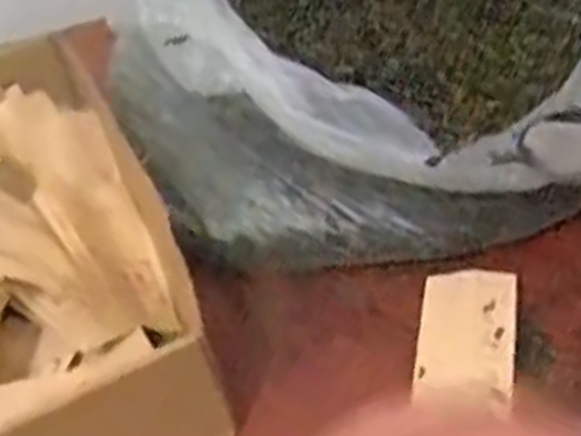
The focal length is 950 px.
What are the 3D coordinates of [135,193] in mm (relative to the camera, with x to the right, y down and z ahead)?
(-92, -15, 576)

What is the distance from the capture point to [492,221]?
50.9cm

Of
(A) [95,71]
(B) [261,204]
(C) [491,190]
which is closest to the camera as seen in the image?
(C) [491,190]

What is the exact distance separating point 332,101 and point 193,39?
106 mm

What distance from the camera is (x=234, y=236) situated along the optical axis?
541 millimetres

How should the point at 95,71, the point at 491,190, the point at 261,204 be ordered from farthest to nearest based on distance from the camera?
the point at 95,71, the point at 261,204, the point at 491,190

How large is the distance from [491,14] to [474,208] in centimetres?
13.6

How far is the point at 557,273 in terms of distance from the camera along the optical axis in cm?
49.0

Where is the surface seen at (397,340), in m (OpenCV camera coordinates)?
(0.058, 0.067, 0.512)

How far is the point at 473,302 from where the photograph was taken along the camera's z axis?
50.4cm

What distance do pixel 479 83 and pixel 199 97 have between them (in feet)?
0.56

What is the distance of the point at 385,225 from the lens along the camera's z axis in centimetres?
53.4

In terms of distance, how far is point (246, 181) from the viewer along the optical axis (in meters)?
0.54

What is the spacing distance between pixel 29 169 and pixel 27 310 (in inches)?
4.39

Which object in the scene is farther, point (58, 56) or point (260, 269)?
point (58, 56)

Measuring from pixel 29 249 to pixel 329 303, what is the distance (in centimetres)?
16.3

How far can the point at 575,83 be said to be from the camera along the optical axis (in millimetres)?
531

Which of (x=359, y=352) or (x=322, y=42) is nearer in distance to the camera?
(x=359, y=352)

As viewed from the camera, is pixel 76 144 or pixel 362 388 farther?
pixel 76 144

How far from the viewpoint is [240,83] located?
1.694 ft

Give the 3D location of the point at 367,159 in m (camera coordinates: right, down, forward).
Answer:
(0.040, -0.031, 0.490)

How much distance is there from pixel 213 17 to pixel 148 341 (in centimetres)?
18.4

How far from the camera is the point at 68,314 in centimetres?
52.0
